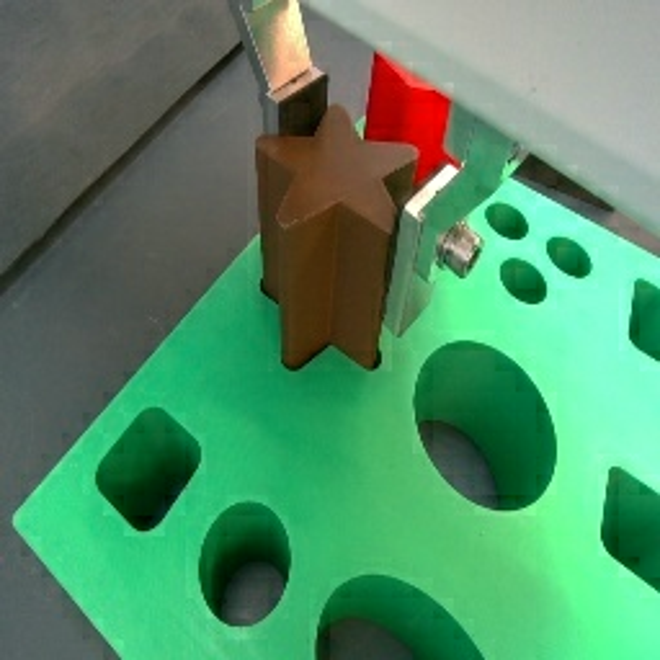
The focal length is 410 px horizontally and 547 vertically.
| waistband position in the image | Waistband not found |
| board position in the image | <181, 555> |
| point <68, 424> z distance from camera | 18.8 cm |
